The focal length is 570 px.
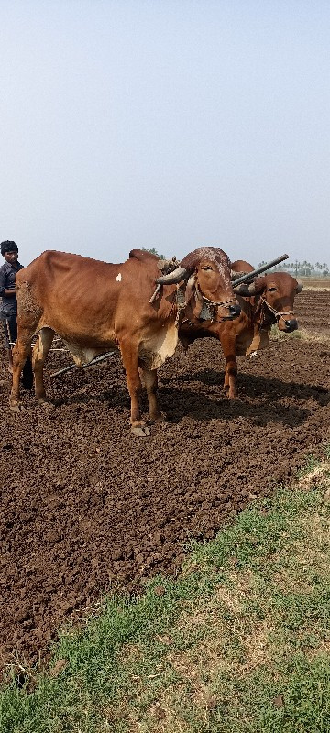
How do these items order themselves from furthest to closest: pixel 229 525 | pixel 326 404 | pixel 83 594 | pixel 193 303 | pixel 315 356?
pixel 315 356, pixel 326 404, pixel 193 303, pixel 229 525, pixel 83 594

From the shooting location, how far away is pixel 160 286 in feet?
22.4

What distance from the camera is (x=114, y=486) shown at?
226 inches

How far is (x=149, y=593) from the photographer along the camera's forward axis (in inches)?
161

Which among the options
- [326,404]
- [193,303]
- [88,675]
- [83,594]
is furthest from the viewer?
[326,404]

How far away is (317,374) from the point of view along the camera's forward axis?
9953mm

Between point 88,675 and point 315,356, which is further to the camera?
point 315,356

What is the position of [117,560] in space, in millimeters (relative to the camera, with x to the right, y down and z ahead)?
(-378, 1552, 4531)

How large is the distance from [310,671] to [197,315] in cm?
416

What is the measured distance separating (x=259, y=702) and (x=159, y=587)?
1.16 metres

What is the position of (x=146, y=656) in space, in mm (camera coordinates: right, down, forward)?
(-118, 1820, 3551)

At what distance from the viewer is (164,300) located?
6.84 metres

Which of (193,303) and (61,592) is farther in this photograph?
(193,303)

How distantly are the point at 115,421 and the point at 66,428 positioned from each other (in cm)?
66

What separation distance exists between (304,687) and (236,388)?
242 inches

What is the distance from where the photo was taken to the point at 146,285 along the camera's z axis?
6898 mm

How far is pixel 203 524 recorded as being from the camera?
4.93 metres

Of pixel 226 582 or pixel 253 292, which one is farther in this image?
pixel 253 292

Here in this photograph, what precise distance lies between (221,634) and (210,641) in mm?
98

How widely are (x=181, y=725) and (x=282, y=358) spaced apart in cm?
879

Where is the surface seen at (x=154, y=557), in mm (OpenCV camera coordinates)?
(-83, 1512, 4477)

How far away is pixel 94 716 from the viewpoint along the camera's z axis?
3168 millimetres

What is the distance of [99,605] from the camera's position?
4031mm
